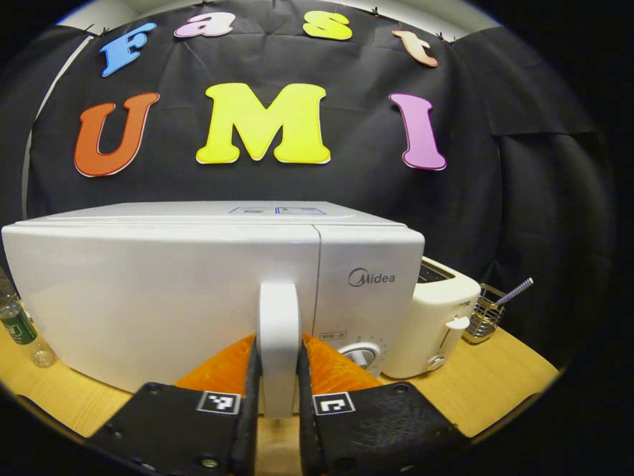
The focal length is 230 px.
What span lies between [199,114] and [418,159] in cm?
62.9

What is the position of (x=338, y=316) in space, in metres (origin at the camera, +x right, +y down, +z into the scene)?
(0.015, 0.055, 0.135)

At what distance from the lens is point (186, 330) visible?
0.115 meters

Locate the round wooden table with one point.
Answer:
[495,382]

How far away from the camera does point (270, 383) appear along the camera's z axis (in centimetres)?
10.5

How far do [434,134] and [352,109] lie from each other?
0.279 m

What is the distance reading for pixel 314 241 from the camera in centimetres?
11.9

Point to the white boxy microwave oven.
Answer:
(165, 296)

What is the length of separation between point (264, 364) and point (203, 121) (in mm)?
622

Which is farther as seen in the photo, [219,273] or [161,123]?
[161,123]

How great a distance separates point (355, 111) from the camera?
0.564m

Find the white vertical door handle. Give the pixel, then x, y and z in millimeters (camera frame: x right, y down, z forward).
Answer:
[278, 325], at (-17, 49, 104)

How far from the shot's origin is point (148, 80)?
1.263ft

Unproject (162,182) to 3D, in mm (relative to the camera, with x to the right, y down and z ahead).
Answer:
(-382, -160, 465)

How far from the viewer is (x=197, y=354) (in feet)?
0.393

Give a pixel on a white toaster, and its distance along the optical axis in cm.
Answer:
(434, 325), 20.6 cm

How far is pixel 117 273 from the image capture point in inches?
3.88

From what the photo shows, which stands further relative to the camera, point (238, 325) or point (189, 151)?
point (189, 151)

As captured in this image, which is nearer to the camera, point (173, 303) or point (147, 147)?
point (173, 303)

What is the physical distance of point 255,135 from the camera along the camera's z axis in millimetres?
520
